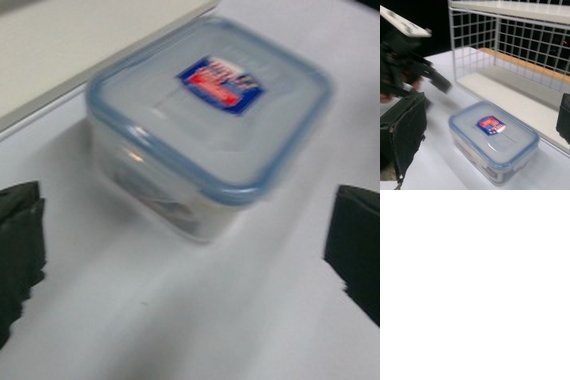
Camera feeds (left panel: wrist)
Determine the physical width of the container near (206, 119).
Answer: About 3.5 inches
